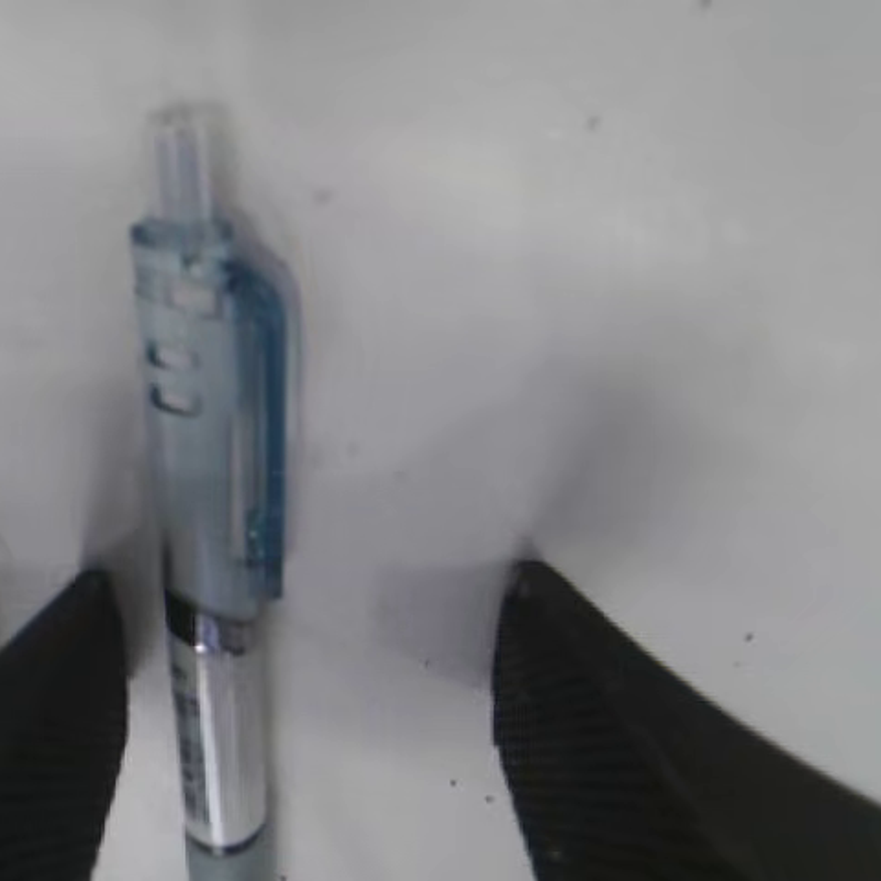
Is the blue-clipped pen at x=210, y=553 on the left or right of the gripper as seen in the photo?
left
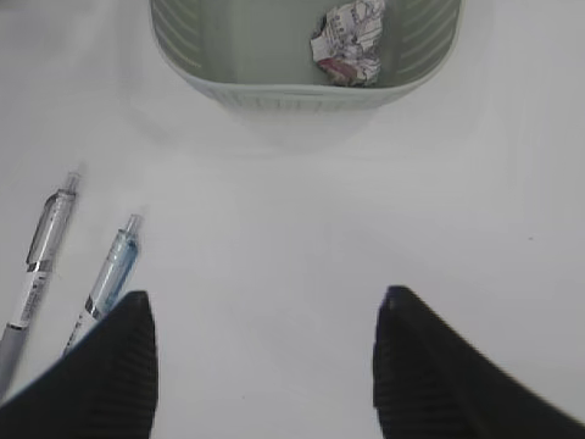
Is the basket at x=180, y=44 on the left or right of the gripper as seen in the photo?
left
